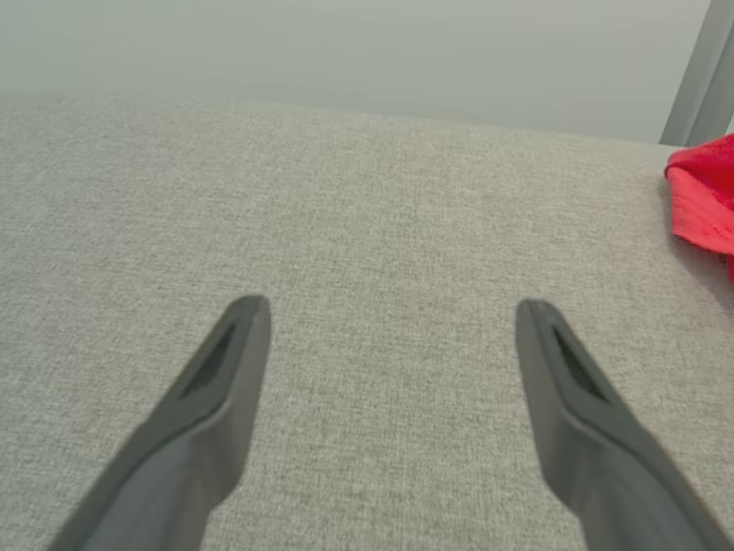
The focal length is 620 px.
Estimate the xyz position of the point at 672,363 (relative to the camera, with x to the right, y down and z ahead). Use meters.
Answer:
(0.115, 0.033, 0.231)

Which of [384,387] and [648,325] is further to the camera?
[648,325]

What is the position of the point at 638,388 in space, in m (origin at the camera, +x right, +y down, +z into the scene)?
(0.098, 0.041, 0.221)

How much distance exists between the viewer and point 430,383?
21.8 cm

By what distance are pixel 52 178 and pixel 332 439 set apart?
221mm

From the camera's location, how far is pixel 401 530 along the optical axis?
0.177m

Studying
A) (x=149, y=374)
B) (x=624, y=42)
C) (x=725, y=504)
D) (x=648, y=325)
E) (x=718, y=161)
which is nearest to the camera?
(x=725, y=504)

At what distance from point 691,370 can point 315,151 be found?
227mm

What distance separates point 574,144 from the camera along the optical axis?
0.405 metres

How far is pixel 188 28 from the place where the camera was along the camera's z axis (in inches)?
27.37

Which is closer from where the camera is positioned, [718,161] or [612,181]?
[718,161]

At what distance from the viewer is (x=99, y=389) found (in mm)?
210

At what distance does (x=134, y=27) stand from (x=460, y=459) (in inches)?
26.66

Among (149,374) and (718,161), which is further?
(718,161)

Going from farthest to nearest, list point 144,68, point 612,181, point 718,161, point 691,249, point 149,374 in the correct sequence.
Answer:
1. point 144,68
2. point 612,181
3. point 718,161
4. point 691,249
5. point 149,374

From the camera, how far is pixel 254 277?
0.848 ft

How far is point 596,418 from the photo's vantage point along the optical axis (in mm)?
80

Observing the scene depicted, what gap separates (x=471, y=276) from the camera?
266mm

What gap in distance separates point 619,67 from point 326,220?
0.515 m

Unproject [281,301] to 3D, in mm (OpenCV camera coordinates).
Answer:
(-35, 10, 248)

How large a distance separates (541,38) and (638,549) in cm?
67.5

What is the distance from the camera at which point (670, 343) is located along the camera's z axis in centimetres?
24.0

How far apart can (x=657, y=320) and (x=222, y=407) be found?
21.7 cm
